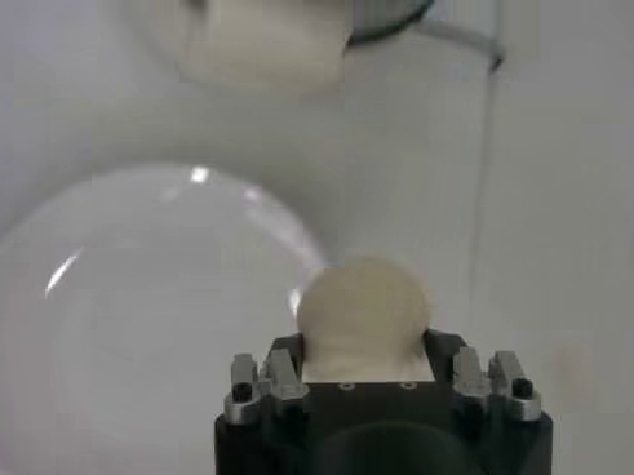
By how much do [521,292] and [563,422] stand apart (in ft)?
0.698

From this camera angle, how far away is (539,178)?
568 mm

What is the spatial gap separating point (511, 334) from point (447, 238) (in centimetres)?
16.8

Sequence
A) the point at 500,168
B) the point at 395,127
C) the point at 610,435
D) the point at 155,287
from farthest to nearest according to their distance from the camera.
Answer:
1. the point at 610,435
2. the point at 500,168
3. the point at 395,127
4. the point at 155,287

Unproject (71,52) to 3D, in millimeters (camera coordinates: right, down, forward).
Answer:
(-212, -161, 385)

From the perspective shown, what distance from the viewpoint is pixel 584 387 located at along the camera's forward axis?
59.8 centimetres

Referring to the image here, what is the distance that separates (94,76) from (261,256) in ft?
0.713

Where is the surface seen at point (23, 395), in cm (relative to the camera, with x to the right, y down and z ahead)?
(-24.1, 13.1, 36.4)

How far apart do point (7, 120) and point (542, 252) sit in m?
0.617

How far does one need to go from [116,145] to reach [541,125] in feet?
1.730

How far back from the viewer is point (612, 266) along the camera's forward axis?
2.029 feet

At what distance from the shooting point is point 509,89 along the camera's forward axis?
552mm

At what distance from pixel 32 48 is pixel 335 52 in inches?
11.07

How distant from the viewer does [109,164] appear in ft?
1.294

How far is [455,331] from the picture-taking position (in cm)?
52.1

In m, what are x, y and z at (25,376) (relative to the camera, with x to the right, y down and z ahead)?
(-0.240, 0.115, 0.364)

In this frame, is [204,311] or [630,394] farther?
[630,394]

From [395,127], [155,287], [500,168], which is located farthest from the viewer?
[500,168]

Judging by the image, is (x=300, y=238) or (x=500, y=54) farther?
(x=500, y=54)

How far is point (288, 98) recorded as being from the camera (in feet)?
1.479

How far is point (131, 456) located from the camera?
392mm

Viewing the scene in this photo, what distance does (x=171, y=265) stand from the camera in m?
0.406
